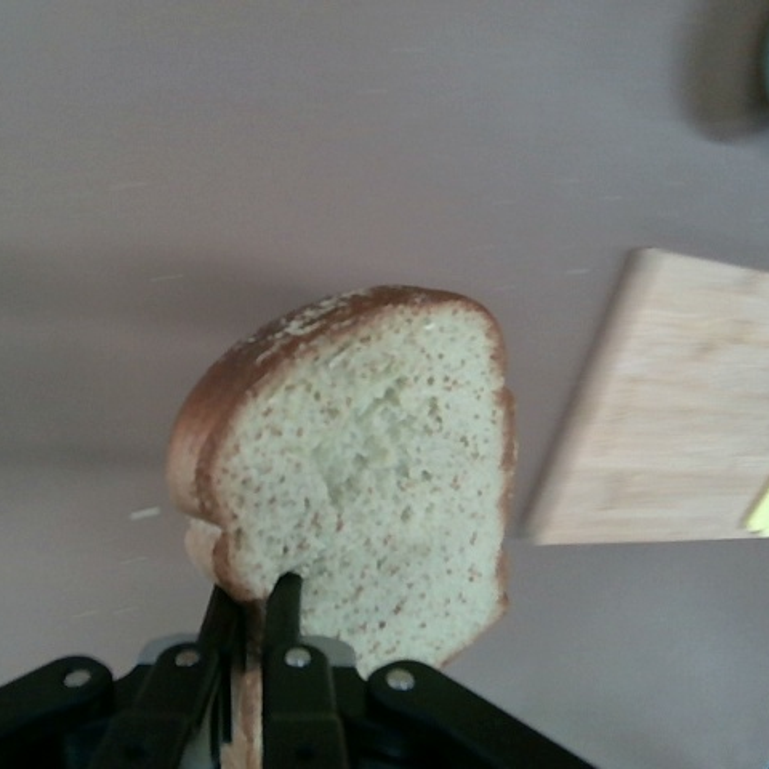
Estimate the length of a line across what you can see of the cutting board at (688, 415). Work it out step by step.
Real span ≈ 23.6 cm
Endpoints: (638, 540), (747, 270)
Span in pixels = sqrt((747 - 638)^2 + (540 - 270)^2) = 291 px
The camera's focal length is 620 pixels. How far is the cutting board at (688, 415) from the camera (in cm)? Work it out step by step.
Distance from the camera = focal length * real span / span in pixels = 620 * 23.6 / 291 = 50.3 cm
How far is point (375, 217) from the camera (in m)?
0.353
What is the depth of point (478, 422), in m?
0.179
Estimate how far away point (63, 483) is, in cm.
36.5
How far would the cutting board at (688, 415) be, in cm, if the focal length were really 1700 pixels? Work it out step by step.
Distance from the camera = focal length * real span / span in pixels = 1700 * 23.6 / 291 = 137.9 cm
